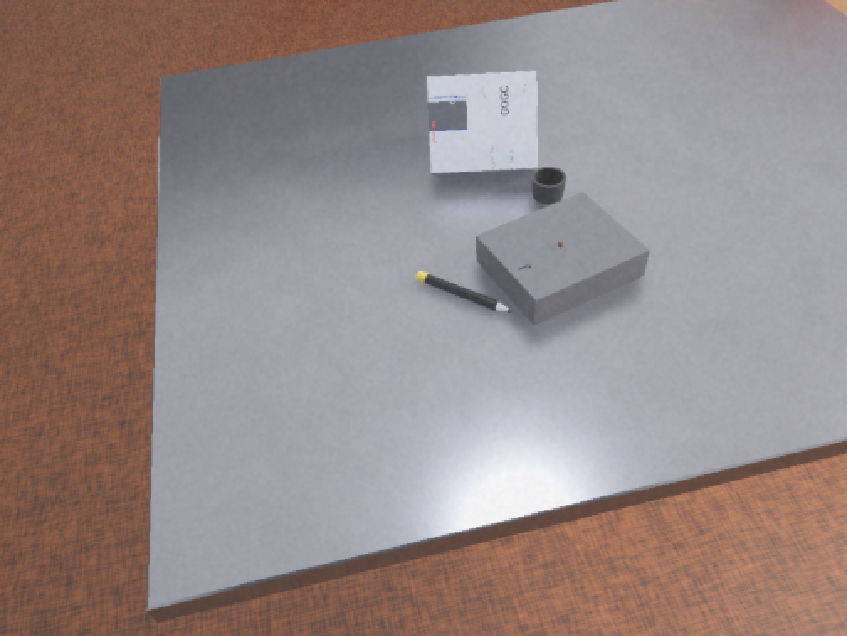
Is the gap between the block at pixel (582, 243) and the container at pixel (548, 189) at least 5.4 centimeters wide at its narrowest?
no
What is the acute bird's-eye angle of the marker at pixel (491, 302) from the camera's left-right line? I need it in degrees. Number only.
32
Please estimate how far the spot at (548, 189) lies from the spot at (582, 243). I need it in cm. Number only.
11.5
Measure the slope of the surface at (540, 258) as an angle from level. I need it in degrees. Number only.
0
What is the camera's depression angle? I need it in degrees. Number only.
47
